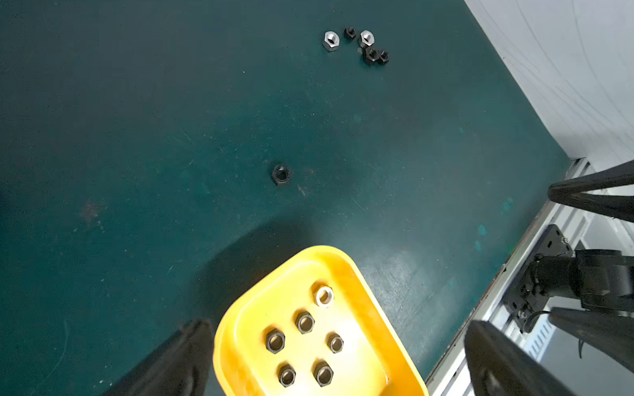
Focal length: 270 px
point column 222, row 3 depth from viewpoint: 37.3 cm
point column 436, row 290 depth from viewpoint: 40.2 cm
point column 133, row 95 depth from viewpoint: 32.9 cm
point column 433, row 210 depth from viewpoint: 42.0 cm
